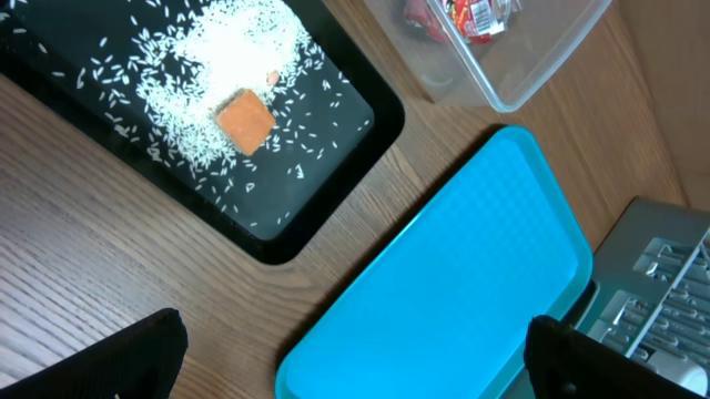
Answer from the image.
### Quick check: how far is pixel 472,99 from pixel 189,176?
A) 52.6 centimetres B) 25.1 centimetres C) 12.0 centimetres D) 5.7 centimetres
B

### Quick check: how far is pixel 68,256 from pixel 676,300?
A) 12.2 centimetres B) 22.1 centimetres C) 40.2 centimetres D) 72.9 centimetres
D

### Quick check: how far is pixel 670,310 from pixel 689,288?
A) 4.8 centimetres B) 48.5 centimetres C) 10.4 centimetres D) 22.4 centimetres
A

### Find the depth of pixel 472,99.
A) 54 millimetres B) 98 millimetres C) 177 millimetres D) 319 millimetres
D

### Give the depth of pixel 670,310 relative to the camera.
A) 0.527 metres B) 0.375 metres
A

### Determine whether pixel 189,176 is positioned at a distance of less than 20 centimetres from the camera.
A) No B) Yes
A

